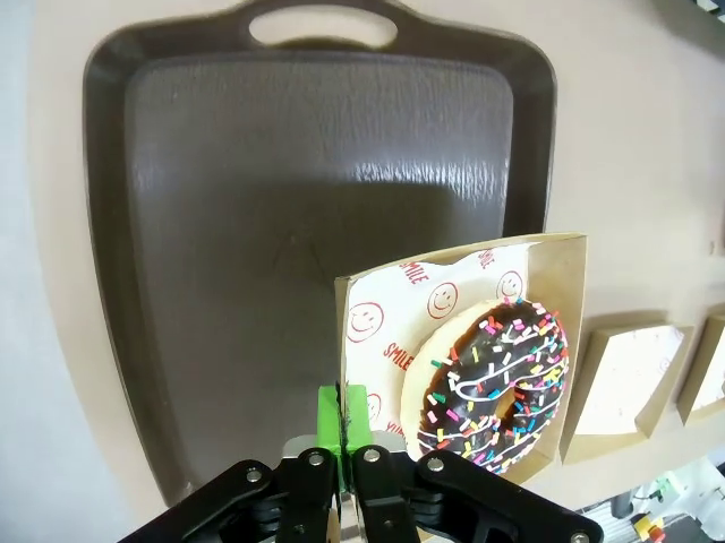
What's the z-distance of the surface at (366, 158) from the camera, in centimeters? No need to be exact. Around 25 cm
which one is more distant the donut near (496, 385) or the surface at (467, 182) The surface at (467, 182)
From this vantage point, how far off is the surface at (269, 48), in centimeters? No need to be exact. Around 22 cm
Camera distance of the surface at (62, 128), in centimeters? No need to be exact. Around 21 cm
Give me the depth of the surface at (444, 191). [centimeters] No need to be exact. Around 26 cm
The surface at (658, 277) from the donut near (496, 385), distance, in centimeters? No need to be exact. Around 28 cm
